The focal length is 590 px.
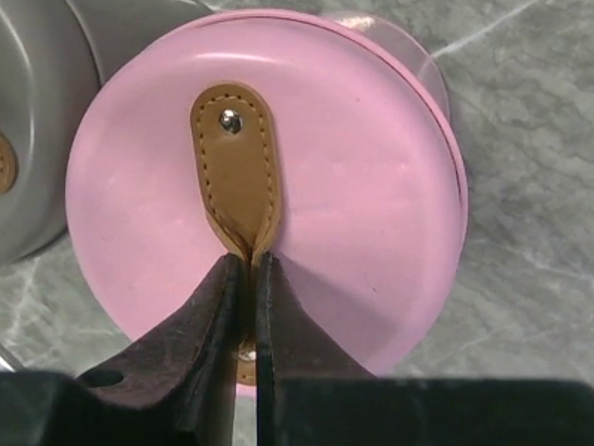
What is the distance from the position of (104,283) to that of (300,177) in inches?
2.58

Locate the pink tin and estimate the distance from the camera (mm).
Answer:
(364, 186), 135 mm

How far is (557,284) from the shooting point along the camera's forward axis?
29.6cm

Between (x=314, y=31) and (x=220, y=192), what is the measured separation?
43 mm

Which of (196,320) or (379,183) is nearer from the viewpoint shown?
(196,320)

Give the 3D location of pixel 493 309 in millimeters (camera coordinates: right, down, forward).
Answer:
(101, 44, 307)

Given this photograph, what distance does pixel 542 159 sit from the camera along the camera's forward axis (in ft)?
0.924

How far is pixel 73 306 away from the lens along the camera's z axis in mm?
372

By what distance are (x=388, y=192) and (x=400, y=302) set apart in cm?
2.8

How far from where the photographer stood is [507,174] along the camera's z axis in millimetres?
287

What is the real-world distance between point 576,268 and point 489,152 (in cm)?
7.1

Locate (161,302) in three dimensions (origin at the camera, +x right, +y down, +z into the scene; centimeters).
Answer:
(-3.7, 2.2, 15.9)

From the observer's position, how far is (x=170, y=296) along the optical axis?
15.8 centimetres

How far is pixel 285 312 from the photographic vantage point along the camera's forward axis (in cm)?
10.5

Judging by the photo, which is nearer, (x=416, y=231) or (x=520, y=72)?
(x=416, y=231)

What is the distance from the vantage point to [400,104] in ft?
0.422

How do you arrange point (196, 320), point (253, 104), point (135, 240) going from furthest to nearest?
point (135, 240), point (253, 104), point (196, 320)

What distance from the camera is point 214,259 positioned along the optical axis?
0.492ft
